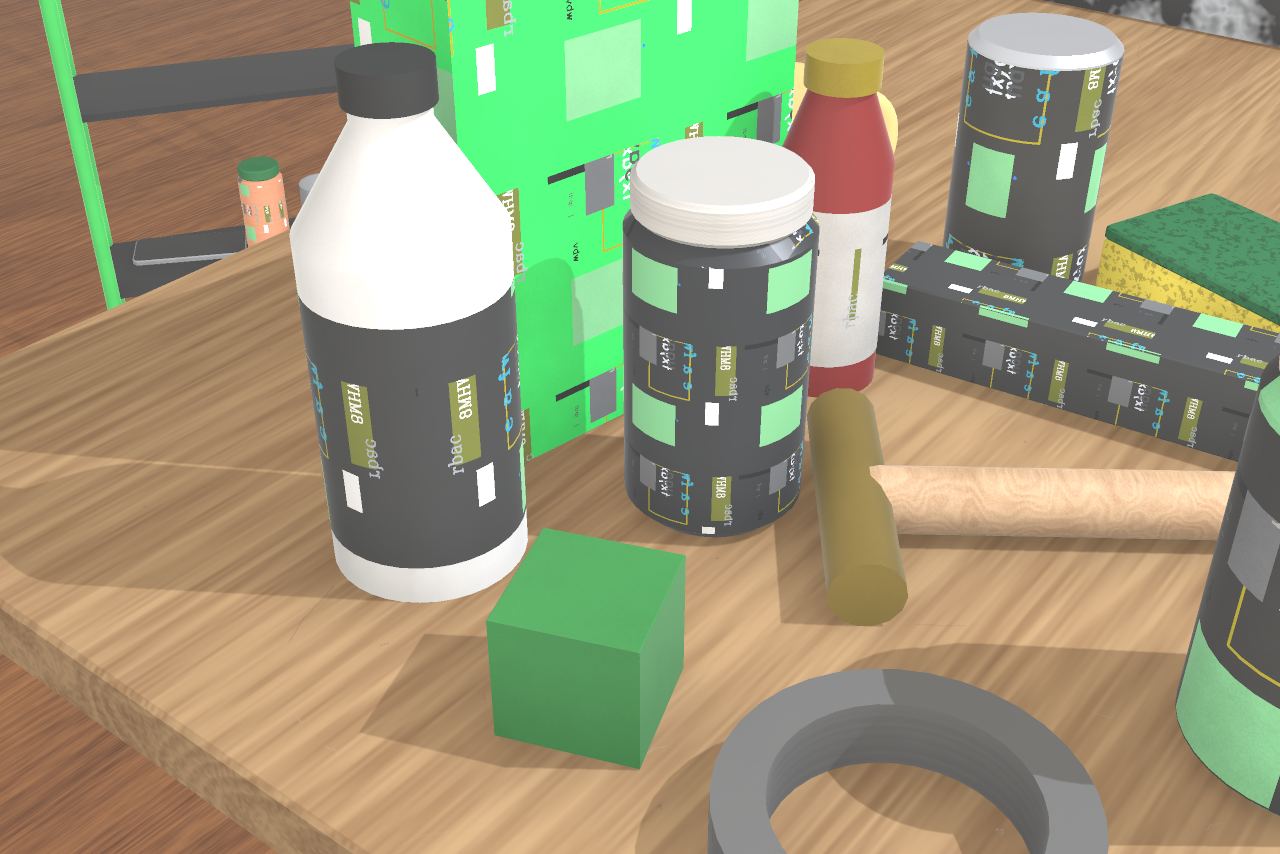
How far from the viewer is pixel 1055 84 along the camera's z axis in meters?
0.617

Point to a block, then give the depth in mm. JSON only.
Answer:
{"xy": [587, 646], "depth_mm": 423}

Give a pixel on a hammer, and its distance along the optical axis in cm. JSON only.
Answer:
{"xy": [972, 505], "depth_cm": 52.3}

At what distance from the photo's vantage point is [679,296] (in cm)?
48.2

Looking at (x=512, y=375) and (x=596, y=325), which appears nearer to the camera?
(x=512, y=375)

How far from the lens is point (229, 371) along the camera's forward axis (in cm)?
63.8

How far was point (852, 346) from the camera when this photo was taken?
0.608m

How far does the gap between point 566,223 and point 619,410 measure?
95 millimetres

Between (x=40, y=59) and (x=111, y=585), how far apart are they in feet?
11.456

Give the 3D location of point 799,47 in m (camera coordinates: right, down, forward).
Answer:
(0.107, -0.255, 0.992)

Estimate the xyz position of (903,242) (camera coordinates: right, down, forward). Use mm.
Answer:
(133, -93, 744)

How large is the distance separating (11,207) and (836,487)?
2746 mm

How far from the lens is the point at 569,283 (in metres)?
0.555

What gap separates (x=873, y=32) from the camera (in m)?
1.018

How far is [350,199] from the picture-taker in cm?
44.2

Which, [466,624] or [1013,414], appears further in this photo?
[1013,414]

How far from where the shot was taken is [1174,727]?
45.8 cm

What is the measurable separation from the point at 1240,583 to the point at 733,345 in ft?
0.565

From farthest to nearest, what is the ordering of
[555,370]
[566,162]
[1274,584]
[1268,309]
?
[1268,309]
[555,370]
[566,162]
[1274,584]
